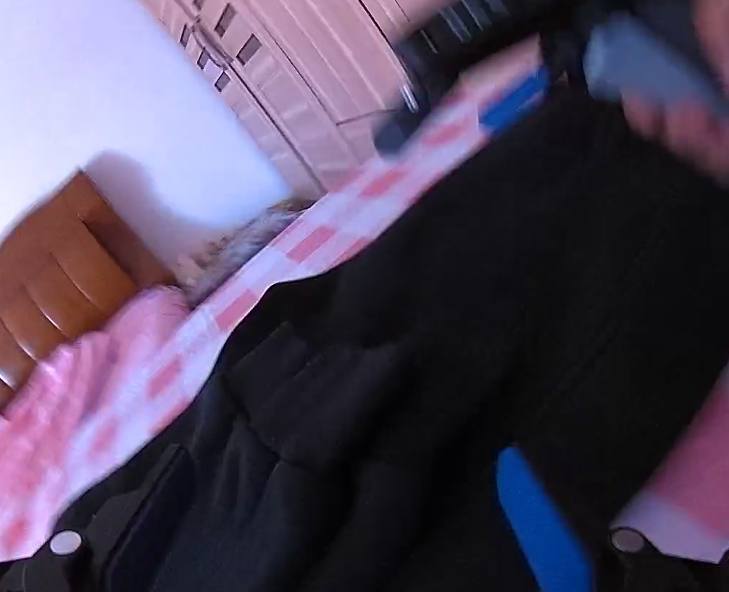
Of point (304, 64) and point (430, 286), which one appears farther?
point (304, 64)

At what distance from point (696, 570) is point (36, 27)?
208.6cm

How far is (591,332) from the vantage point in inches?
6.75

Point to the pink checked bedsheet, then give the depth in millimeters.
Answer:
[722, 473], 109 millimeters

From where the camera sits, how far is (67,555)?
0.188ft

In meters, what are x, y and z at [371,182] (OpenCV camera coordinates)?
(0.009, -0.136, 0.525)

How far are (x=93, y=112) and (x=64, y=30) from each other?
402 mm

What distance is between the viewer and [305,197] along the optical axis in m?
1.77

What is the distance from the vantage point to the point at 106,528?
70 millimetres

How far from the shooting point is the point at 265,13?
0.93 meters

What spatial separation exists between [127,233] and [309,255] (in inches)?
53.32

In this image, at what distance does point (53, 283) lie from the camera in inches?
52.96

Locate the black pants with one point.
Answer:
[461,364]

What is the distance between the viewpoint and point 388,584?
0.14 meters

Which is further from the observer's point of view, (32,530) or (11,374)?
(11,374)

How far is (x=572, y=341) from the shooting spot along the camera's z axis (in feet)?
0.57

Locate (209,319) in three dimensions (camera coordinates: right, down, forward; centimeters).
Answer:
(-17.8, 2.6, 49.7)

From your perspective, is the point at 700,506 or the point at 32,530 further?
the point at 32,530

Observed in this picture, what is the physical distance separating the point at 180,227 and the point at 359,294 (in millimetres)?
1596
